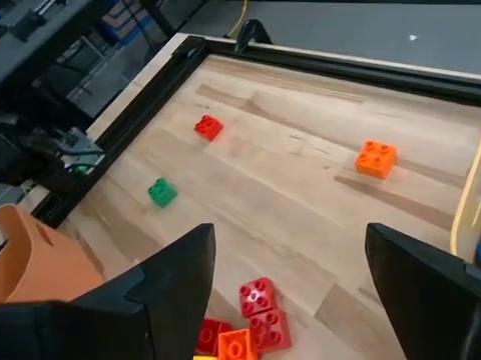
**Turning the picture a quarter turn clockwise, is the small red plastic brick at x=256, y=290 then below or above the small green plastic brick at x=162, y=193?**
below

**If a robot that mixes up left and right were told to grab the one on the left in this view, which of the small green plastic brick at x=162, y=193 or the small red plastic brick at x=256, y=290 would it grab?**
the small red plastic brick

